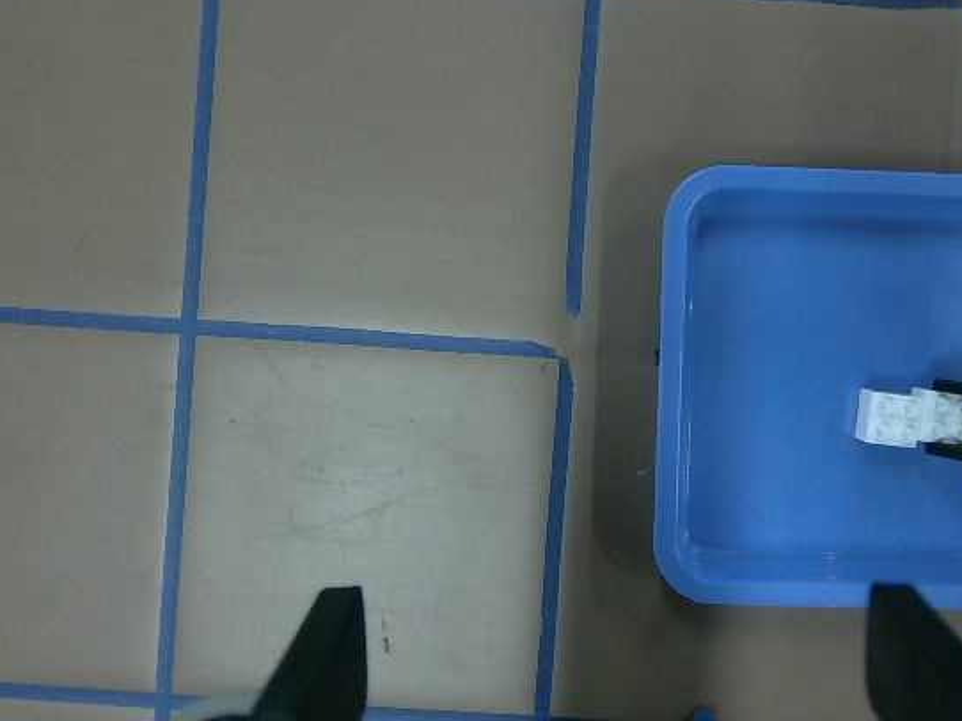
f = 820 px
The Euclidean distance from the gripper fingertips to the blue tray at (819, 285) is 409mm.
